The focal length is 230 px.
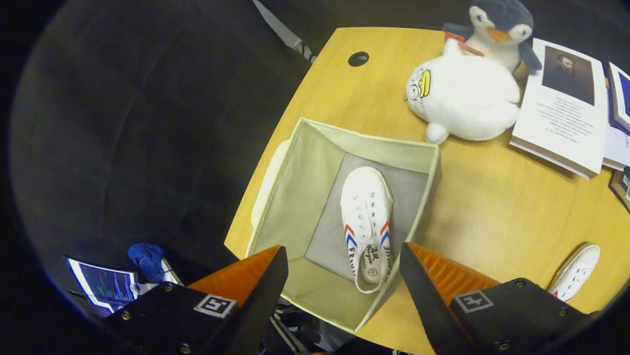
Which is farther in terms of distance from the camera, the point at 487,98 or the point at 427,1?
the point at 427,1

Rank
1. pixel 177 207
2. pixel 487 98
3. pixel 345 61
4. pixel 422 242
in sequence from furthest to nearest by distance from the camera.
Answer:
pixel 177 207 > pixel 345 61 > pixel 422 242 > pixel 487 98

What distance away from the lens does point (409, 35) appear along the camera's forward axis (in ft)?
1.382

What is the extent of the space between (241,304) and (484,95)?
13.78 inches

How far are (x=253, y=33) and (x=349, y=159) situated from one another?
71.0 cm

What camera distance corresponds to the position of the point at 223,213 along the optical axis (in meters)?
1.042

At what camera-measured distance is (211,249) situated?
1.084 m

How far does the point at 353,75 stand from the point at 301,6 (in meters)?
0.422

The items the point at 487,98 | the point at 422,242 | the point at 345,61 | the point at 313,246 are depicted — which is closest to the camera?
the point at 487,98

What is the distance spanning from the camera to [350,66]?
1.610ft

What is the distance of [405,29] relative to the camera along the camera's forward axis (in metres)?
0.431

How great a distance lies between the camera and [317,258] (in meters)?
0.415

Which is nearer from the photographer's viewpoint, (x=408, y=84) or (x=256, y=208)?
(x=408, y=84)

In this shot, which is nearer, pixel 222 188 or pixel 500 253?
pixel 500 253

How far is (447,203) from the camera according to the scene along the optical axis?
0.320m

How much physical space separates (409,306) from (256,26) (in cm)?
105.0

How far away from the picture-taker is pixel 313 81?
54.3 centimetres

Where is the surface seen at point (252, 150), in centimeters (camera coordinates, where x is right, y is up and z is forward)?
(-28.2, 13.4, 98.9)

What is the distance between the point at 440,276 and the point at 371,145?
0.208 m

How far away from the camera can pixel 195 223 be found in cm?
95.3

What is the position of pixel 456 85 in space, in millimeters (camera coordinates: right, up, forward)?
(192, 142, 246)

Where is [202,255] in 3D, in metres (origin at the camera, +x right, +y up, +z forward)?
(-0.607, -0.480, 1.057)

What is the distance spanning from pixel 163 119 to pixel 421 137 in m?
0.801
